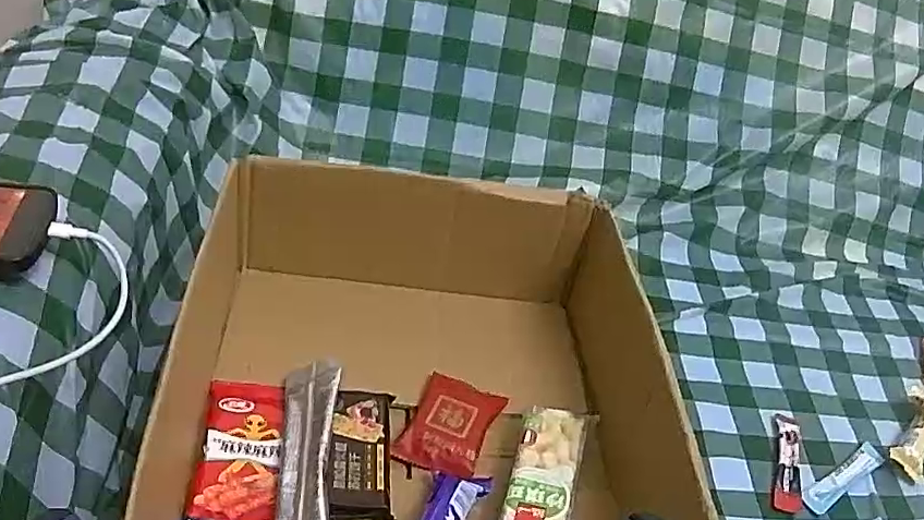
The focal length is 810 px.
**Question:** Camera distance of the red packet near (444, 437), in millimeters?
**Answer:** 511

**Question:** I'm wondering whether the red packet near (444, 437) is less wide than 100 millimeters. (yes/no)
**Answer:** yes

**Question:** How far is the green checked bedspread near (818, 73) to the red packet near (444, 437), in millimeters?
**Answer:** 606

